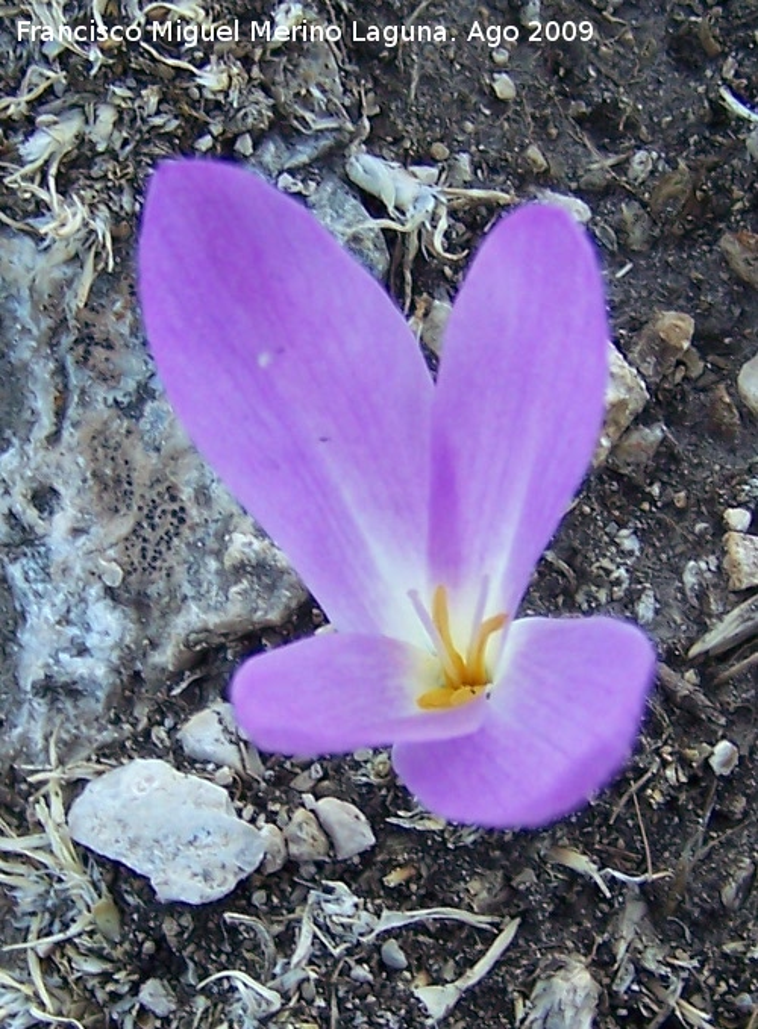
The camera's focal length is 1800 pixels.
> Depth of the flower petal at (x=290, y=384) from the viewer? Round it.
Roughly 0.13m from the viewpoint.
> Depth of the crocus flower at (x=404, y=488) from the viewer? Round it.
Roughly 0.13m from the viewpoint.
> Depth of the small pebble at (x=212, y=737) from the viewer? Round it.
Roughly 0.17m from the viewpoint.
